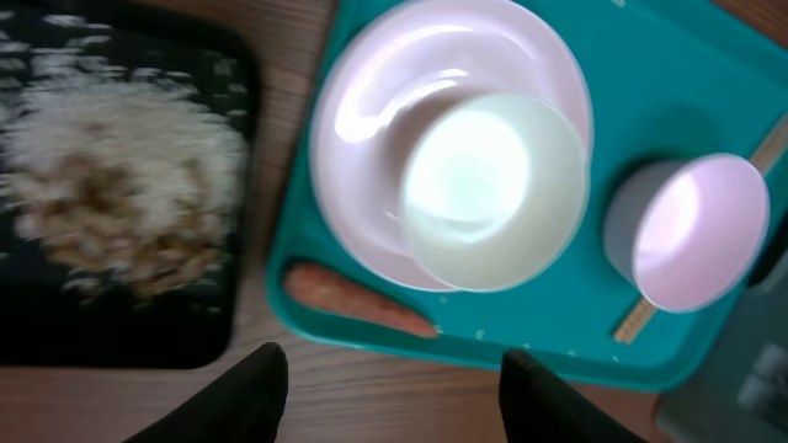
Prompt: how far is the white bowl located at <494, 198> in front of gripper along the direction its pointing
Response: It's 18.8 centimeters.

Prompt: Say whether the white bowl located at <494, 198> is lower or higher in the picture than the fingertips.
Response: In the picture, the white bowl located at <494, 198> appears higher than the fingertips.

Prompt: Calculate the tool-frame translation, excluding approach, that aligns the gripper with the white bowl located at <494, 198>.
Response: Go 7.0 centimeters right and 3.6 centimeters down.

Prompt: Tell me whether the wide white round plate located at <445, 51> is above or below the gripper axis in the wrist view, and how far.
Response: About 5.9 centimeters up.

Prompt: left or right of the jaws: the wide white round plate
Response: From what I can see, right.

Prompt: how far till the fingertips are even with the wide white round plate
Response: The wide white round plate: 19.2 centimeters.

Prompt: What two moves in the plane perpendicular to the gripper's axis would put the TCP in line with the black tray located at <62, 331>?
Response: It's 19.3 centimeters left and 8.6 centimeters down.

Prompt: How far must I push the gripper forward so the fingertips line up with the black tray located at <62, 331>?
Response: The black tray: 10.8 centimeters.

